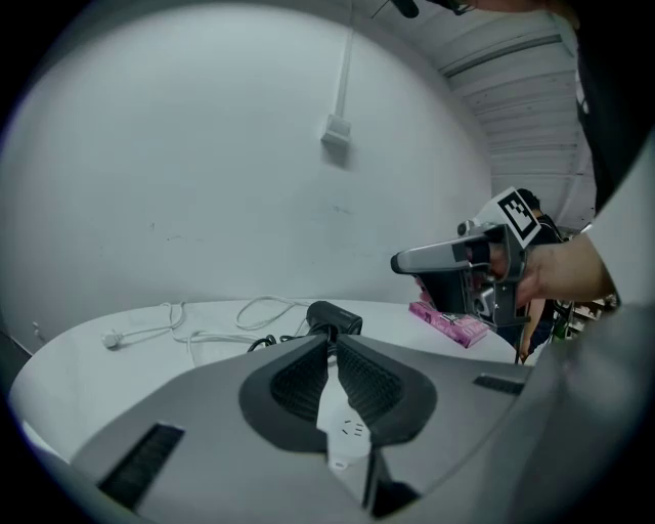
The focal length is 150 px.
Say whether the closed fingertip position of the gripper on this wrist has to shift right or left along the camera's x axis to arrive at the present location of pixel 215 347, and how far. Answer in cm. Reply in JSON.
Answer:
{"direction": "left", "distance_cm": 22.8}

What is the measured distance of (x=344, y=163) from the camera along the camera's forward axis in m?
0.482

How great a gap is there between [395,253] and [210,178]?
2.402ft

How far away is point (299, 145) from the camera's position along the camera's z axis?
1.349 feet

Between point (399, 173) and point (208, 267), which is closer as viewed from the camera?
point (208, 267)

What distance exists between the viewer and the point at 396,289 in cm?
71.6

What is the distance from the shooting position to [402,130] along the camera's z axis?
21.68 inches

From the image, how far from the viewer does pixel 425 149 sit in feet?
2.065

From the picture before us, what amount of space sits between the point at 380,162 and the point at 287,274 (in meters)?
0.555

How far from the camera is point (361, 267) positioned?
599 mm

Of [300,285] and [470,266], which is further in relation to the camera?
[300,285]

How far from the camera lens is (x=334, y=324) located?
0.292 m

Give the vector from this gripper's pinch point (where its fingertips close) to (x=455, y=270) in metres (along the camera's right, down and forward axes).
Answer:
(0.121, -0.043, 0.022)

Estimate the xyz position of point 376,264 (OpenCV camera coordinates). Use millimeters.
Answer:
(191, 15, 625)

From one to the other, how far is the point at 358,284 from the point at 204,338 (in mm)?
524

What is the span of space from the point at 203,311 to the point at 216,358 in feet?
0.594

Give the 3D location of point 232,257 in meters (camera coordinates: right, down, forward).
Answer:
(-0.282, -0.010, 0.405)

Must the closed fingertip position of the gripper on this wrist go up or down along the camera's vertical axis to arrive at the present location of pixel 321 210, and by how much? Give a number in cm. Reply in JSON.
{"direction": "up", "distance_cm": 21.8}

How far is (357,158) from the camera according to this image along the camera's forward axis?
49.6 cm

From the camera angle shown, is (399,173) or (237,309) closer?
(237,309)

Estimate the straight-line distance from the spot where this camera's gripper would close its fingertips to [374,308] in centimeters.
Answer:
43.7

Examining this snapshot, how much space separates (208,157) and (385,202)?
62.7 centimetres

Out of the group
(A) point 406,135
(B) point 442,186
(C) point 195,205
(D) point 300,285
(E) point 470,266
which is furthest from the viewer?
(B) point 442,186

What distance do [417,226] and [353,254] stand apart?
1.275ft

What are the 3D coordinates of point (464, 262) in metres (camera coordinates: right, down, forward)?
(0.135, 0.002, 0.127)

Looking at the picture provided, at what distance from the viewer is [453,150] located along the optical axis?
2.445ft

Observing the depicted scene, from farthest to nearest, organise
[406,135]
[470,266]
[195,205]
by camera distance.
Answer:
[406,135], [195,205], [470,266]
